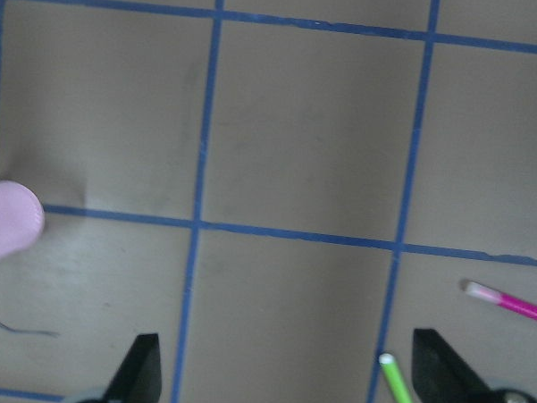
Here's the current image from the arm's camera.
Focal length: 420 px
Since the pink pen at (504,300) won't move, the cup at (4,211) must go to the right in the image to meet it.
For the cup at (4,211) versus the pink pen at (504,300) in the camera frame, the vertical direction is up.
